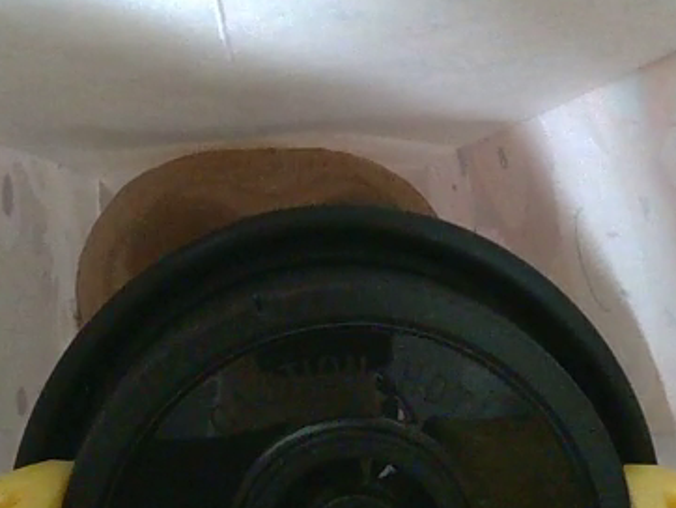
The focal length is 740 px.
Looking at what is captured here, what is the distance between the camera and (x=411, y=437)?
0.082 meters

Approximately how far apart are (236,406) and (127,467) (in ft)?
0.044

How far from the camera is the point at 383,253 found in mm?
95

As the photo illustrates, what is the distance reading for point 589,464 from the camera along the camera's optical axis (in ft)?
0.274

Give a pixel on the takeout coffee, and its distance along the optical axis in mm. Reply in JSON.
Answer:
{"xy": [338, 406], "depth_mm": 83}

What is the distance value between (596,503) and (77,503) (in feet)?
0.189

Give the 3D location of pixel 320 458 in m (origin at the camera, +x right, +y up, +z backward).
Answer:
(-0.002, -0.022, -0.082)

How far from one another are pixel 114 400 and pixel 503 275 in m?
0.050

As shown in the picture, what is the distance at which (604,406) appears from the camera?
0.097 m

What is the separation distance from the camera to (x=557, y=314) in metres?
0.096

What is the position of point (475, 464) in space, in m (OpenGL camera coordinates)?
(0.015, -0.024, -0.084)

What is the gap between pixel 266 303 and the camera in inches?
3.21

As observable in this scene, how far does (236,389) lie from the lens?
0.269 ft

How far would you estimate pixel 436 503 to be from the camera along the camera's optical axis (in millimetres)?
83
